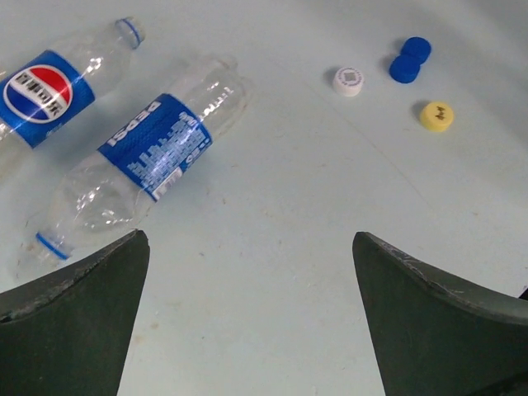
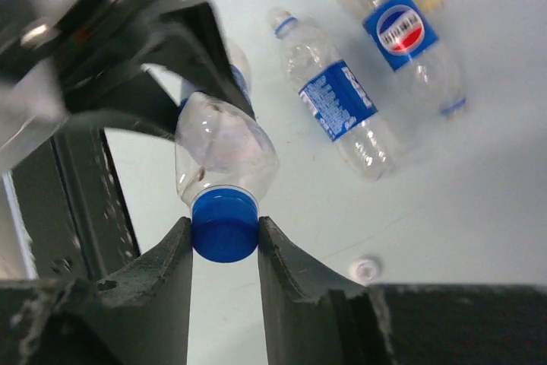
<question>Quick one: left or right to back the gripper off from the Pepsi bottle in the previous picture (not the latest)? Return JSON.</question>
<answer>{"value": "right"}</answer>
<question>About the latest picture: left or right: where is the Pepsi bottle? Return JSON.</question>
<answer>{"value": "right"}</answer>
